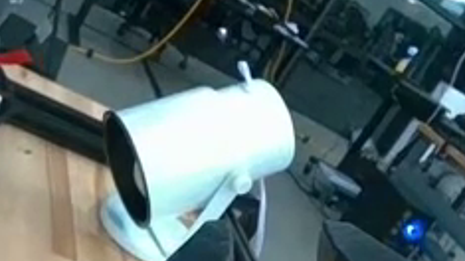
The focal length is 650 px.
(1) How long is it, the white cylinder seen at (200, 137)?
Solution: 16.8 cm
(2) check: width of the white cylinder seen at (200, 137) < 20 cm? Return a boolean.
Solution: true
